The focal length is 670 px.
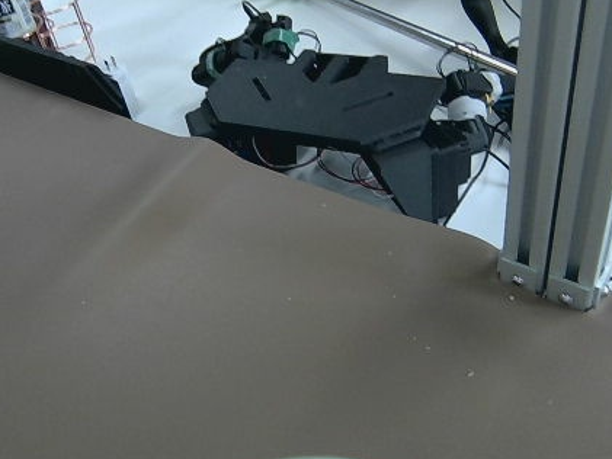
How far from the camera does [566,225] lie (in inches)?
17.30

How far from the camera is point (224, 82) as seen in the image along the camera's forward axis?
0.739 meters

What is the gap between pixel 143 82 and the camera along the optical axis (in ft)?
3.354

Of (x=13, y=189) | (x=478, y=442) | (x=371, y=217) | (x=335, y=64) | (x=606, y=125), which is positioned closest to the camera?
(x=606, y=125)

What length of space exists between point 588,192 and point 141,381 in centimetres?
32.4

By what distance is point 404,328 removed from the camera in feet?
1.598

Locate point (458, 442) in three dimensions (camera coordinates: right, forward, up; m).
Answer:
(0.092, 0.420, -0.130)

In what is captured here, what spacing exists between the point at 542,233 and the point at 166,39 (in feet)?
2.732

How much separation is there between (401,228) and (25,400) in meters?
0.321

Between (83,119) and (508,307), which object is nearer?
(508,307)

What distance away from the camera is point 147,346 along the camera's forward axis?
50.6cm

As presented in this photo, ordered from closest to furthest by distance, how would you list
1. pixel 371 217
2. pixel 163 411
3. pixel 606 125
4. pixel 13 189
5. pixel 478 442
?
pixel 606 125 < pixel 478 442 < pixel 163 411 < pixel 371 217 < pixel 13 189

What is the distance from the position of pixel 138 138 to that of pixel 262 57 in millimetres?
206

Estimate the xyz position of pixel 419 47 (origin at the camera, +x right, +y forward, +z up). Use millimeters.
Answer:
(158, 948, 255)

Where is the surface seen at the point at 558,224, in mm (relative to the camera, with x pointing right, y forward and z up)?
(161, 442, 3)

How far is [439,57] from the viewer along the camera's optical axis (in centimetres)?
92.1

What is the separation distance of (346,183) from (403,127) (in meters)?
0.118

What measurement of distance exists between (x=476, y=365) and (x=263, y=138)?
322 millimetres

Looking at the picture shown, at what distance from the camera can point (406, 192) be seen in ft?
2.086

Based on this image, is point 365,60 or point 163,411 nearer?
point 163,411

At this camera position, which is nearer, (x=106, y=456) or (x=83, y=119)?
(x=106, y=456)

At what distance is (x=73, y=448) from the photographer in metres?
0.450

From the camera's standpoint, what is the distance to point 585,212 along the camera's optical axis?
0.426 meters
